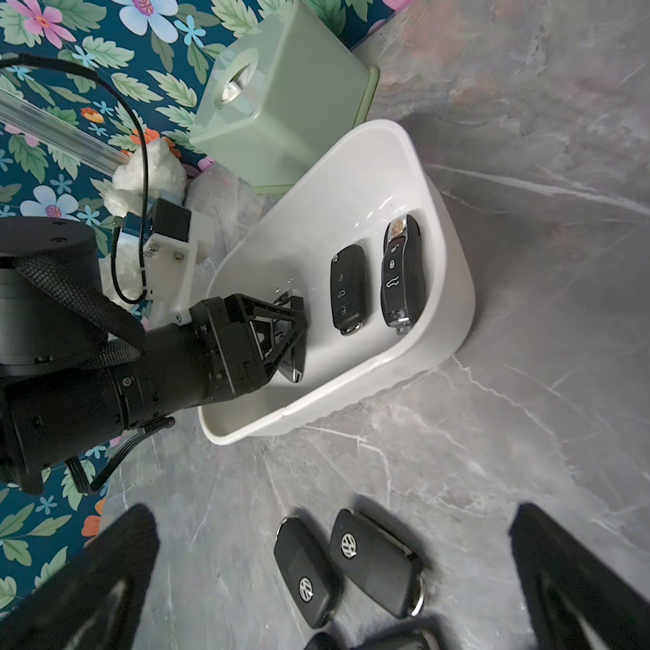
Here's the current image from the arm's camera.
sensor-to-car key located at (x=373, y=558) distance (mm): 218
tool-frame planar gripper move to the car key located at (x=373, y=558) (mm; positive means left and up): (-30, -130)
